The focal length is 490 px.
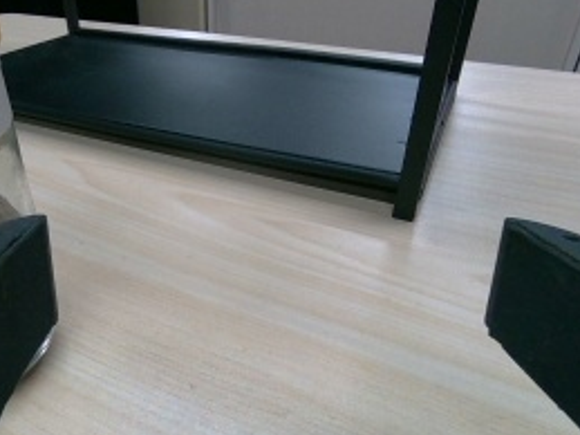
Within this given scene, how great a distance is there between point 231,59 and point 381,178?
28.7 centimetres

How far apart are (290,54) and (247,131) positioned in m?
0.216

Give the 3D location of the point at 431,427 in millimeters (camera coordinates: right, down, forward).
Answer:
(51, 77, 189)

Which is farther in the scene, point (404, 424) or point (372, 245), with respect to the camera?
point (372, 245)

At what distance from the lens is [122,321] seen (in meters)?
0.216

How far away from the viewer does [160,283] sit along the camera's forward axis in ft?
0.790

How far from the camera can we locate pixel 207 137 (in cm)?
35.7

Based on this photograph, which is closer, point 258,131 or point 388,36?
point 258,131

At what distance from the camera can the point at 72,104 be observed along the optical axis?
1.323 feet

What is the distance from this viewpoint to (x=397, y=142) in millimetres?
367

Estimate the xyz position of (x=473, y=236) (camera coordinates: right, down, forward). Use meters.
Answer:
(0.104, 0.011, 0.297)

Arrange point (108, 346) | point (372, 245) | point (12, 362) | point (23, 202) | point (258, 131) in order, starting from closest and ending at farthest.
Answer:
point (12, 362), point (23, 202), point (108, 346), point (372, 245), point (258, 131)

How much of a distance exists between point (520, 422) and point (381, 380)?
0.050 meters

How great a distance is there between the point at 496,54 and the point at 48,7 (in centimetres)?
124.4

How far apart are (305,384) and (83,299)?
0.112 meters

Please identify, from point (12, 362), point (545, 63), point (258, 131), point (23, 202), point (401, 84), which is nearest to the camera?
point (12, 362)

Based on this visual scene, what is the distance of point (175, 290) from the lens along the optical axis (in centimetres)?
23.8

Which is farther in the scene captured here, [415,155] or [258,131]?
[258,131]

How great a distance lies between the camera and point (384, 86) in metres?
0.474

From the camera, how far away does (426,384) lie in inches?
8.07

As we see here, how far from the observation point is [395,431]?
7.30 inches

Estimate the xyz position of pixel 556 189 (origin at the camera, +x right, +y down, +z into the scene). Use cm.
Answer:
(17.8, -1.9, 35.4)

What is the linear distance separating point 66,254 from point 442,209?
22.8cm
